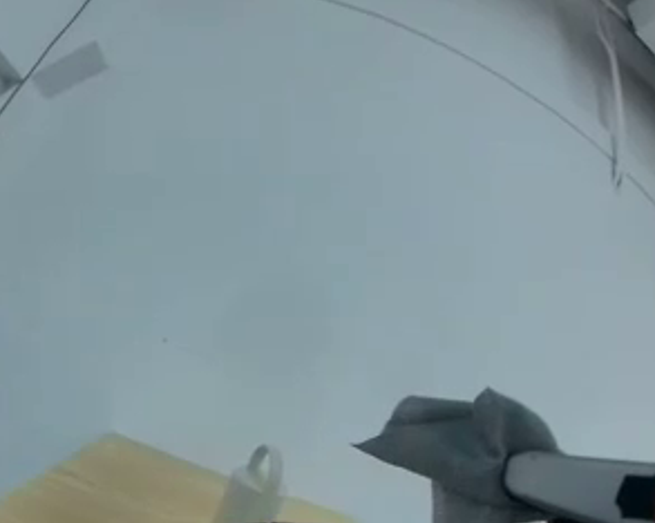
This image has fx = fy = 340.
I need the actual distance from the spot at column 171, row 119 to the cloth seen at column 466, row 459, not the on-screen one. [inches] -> 36.1
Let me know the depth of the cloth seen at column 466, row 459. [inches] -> 6.1
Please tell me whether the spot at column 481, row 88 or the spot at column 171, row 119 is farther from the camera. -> spot at column 481, row 88
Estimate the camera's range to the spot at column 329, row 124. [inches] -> 34.9
